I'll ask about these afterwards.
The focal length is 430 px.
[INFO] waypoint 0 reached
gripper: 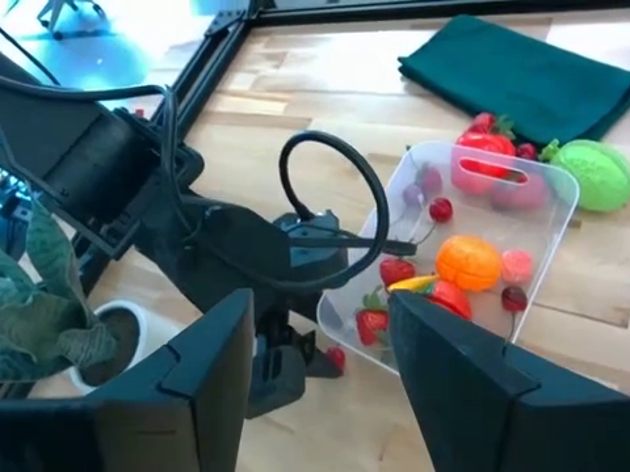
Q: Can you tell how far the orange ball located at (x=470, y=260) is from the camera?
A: 14.0 in.
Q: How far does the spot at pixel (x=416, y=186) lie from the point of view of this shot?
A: 17.5 in.
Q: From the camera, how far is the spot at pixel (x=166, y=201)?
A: 9.4 in.
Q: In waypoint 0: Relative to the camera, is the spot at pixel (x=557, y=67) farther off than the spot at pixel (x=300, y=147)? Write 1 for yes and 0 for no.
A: 0
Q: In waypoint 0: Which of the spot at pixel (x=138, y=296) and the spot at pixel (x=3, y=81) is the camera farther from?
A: The spot at pixel (x=138, y=296).
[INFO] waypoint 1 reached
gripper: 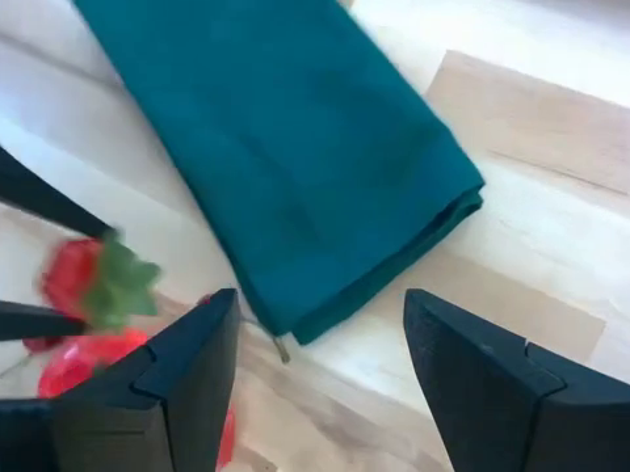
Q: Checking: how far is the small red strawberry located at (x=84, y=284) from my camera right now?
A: 5.6 in.
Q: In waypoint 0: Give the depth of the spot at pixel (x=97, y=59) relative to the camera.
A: 100.7 in.
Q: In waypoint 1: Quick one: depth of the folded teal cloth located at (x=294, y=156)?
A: 8.2 in.
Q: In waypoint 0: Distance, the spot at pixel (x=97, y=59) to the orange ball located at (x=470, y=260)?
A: 113.0 in.
